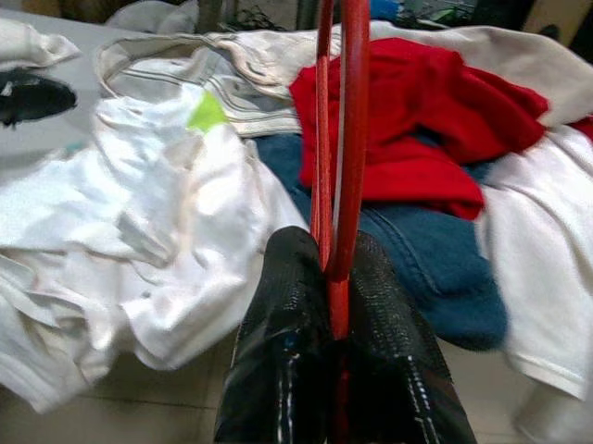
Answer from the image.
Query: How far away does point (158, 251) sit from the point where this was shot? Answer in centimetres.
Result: The depth is 24.4 centimeters.
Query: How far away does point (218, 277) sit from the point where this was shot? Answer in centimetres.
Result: The depth is 24.2 centimeters.
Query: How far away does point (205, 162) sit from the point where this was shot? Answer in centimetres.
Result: The depth is 26.4 centimeters.
